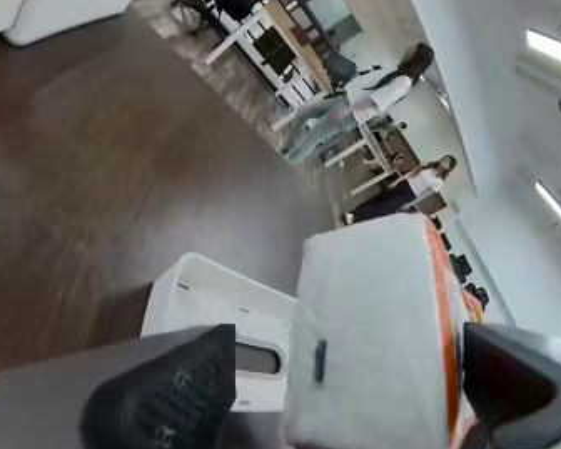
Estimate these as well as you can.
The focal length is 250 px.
Query: What depth does the camera see pixel <211, 19> at? Measure in m.
Result: about 2.17m
Query: Estimate the true distance between pixel <528, 216> and pixel <511, 69>. Measure in m.
Result: about 2.95m
Query: What is the distance between pixel <236, 44> and pixel <511, 129>, measured point to point? Measure in m.
Result: about 4.82m
Query: I'm trying to tell which is farther from the camera, the container at pixel <207, 296> or pixel <528, 216>.
Result: pixel <528, 216>
Query: Work out how far pixel <236, 44> is from the camera's viewpoint. Measure in m.
Result: about 2.70m
Query: Compare pixel <132, 82> with pixel <511, 69>: which one is closer to the camera?
Result: pixel <132, 82>
